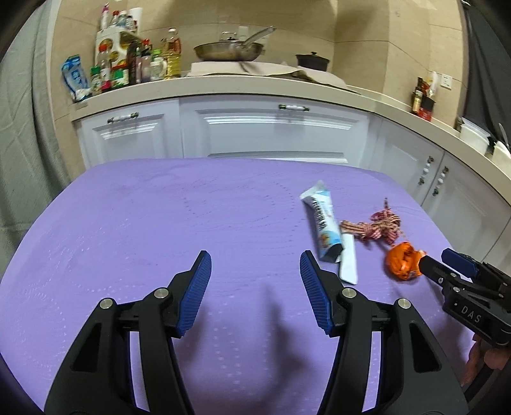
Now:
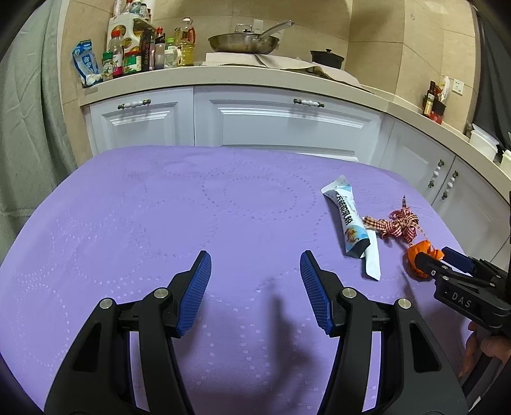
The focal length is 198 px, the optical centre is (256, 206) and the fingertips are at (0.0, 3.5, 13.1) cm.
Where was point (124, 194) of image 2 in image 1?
[113, 207]
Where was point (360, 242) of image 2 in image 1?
[333, 247]
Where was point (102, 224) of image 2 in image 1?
[93, 237]
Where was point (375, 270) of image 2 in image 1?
[351, 274]
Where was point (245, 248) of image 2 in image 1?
[222, 256]
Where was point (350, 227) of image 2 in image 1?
[323, 233]
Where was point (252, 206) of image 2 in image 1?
[230, 216]
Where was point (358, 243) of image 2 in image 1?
[331, 248]
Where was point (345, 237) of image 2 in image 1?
[319, 242]
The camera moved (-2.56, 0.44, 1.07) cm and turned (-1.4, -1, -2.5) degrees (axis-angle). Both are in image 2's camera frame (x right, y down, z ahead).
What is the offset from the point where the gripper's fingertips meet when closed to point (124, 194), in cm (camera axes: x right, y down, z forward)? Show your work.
Same point in image 1: (113, 207)
Lens distortion: too large to triangulate
Estimated depth ≈ 24.5 cm
Right of the camera ≈ -19.7 cm
Down from the camera ≈ -1.8 cm
Offset = (right, down, depth) - fingertips = (-19.7, -1.8, 24.5) - (0.0, 3.5, 13.1) = (-19.7, -5.3, 11.4) cm
Between the fingers? no
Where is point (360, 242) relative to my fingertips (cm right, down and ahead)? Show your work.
Same point in image 1: (333, 247)
Lens distortion: too large to triangulate
Estimated depth ≈ 18.1 cm
Right of the camera ≈ 10.6 cm
Down from the camera ≈ 3.6 cm
Offset = (right, down, depth) - fingertips = (10.6, 3.6, 18.1) - (0.0, 3.5, 13.1) = (10.6, 0.1, 5.0) cm
Between the fingers? no
